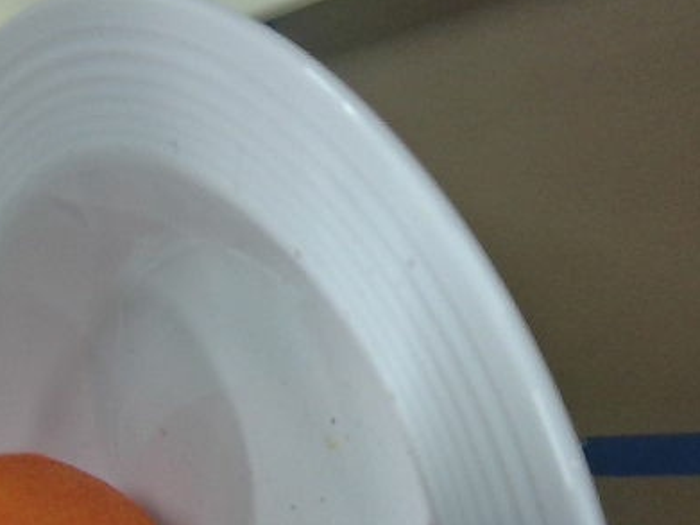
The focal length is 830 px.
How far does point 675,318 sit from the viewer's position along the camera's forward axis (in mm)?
178

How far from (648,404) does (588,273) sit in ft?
0.106

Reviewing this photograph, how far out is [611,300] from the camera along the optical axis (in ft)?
0.607

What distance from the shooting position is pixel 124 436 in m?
0.216

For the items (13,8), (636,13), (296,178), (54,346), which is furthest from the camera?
(13,8)

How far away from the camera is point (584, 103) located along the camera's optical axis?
0.185m

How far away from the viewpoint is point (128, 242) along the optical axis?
19.5cm

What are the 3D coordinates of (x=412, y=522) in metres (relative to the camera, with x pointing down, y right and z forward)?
(0.051, 0.012, 0.161)

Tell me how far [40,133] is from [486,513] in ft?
0.420

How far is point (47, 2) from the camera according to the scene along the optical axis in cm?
17.3

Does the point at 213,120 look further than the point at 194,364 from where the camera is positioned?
No

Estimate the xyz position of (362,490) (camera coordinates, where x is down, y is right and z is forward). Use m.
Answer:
(0.047, 0.003, 0.171)

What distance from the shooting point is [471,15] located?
0.197 metres

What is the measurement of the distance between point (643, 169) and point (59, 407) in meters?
0.160

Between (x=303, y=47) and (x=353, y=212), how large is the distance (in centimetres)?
9.7

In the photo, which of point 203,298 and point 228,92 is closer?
point 228,92

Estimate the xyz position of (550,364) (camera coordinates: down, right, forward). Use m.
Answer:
(0.024, 0.047, 0.193)

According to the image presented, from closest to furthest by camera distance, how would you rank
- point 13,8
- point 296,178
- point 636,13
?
point 296,178, point 636,13, point 13,8

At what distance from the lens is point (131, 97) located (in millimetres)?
168

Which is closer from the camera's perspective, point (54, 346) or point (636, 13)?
point (636, 13)

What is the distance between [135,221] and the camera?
189 millimetres

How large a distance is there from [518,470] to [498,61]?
107 mm

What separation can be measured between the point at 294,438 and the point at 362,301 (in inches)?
2.16
